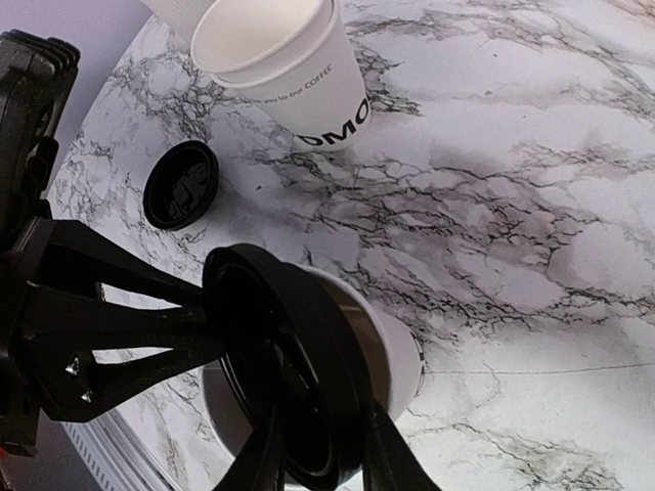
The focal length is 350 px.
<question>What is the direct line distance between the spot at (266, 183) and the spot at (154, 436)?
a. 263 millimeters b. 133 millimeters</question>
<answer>a. 263 millimeters</answer>
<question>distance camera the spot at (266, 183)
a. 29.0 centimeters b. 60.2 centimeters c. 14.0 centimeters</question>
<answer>a. 29.0 centimeters</answer>
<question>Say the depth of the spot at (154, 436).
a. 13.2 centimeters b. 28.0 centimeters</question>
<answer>b. 28.0 centimeters</answer>
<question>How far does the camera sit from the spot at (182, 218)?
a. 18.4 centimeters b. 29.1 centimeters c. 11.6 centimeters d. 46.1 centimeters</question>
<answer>b. 29.1 centimeters</answer>
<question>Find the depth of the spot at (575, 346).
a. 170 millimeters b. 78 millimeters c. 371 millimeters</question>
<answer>a. 170 millimeters</answer>
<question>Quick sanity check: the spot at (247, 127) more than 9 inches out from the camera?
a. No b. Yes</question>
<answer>b. Yes</answer>
